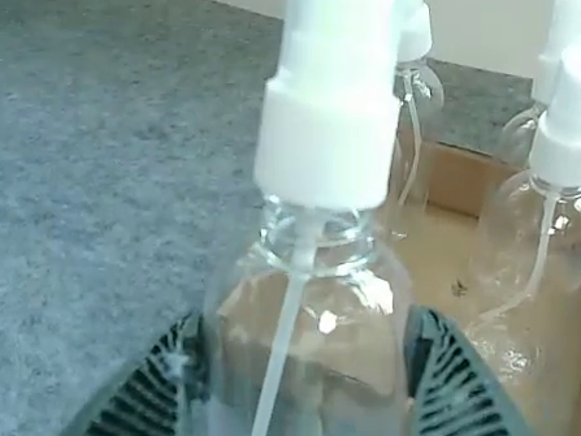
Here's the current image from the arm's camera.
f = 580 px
1. Please give distance of the spot at pixel [493, 99] from the spot at pixel [360, 5]. Use cm. Format: JSON
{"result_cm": 38.3}
2. Measure how far the spot at pixel [277, 266] and the spot at pixel [269, 375] are from each other. Use cm. Format: JSON
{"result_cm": 2.0}
3. please estimate depth for the spot at pixel [360, 5]
Use cm. Format: JSON
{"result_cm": 8.1}
4. From where this photo was taken, how far away is the spot at pixel [269, 375]? Use cm. Format: JSON
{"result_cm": 10.3}
5. distance camera the spot at pixel [61, 54]
Use cm. Format: JSON
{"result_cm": 48.5}
6. I want to know how far the spot at pixel [178, 241] is from the spot at pixel [61, 54]. Use cm. Format: JSON
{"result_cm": 25.0}
7. which is nearer, the spot at pixel [178, 241] or the spot at pixel [493, 99]
Format: JSON
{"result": "spot at pixel [178, 241]"}
8. Need the closer of the spot at pixel [449, 225] and the spot at pixel [277, 266] to the camera. Format: JSON
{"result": "spot at pixel [277, 266]"}
